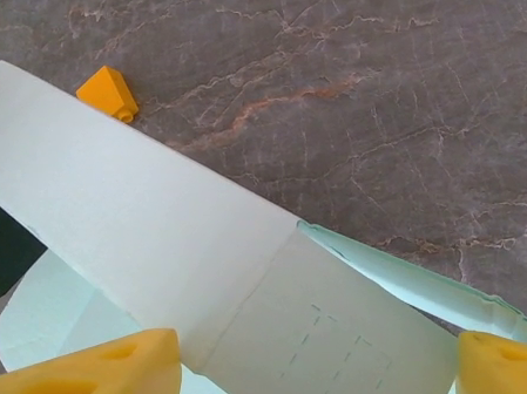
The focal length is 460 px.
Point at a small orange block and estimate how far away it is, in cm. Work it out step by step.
Position in the image: (106, 92)
Endpoints: (89, 80), (136, 104)
Size in pixels = √((136 - 89)² + (104 - 80)²) = 53 px
True size ≈ 3.9 cm
Distance from the camera = focal length × true size / size in pixels = 460 × 3.9 / 53 = 33.8 cm
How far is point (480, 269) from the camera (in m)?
0.236
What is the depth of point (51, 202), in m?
0.126
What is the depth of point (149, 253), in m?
0.108
